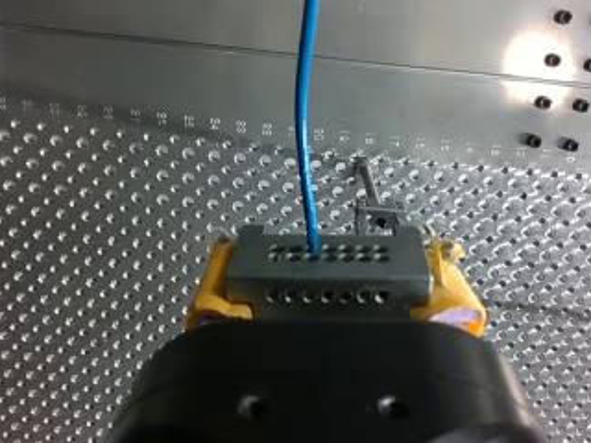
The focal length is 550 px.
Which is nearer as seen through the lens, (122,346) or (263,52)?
(263,52)

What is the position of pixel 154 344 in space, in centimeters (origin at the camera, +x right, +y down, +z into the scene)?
(-13.3, 11.6, 53.4)

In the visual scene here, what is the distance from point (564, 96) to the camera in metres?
0.431

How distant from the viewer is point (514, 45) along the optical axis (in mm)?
421

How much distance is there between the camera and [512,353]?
514mm

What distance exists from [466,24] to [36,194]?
1.239 feet

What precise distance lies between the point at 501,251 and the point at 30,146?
16.07 inches

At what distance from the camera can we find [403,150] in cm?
45.5

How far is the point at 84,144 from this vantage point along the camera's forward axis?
0.472 m

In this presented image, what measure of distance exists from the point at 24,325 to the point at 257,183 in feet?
0.862

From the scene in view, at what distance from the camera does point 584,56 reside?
0.419 m

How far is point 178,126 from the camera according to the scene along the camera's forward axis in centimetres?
46.1

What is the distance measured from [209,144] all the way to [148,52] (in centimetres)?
8.3

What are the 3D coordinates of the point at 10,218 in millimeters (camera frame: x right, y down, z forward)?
(-246, -2, 500)

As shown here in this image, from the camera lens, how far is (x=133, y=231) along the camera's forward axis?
0.496 m

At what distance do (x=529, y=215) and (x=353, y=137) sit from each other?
6.51 inches

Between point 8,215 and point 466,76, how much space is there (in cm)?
40.1

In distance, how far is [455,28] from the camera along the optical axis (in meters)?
0.421

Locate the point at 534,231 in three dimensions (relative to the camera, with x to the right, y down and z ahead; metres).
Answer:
(0.207, 0.009, 0.471)
